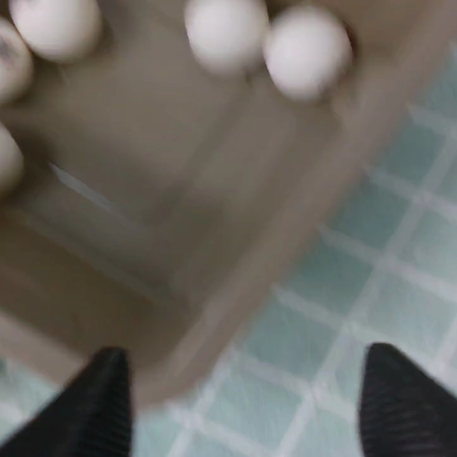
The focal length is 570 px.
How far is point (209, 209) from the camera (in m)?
0.301
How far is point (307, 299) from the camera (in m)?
0.299
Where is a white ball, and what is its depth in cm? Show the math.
Pixel: (225, 23)
Endpoints: (188, 38), (263, 38)
Size in the image = 263 - 188 = 75 px
Real size ≈ 3.6 cm
Distance from the camera = focal length × real size / size in the image = 570 × 3.6 / 75 = 27.4 cm
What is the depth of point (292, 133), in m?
0.302
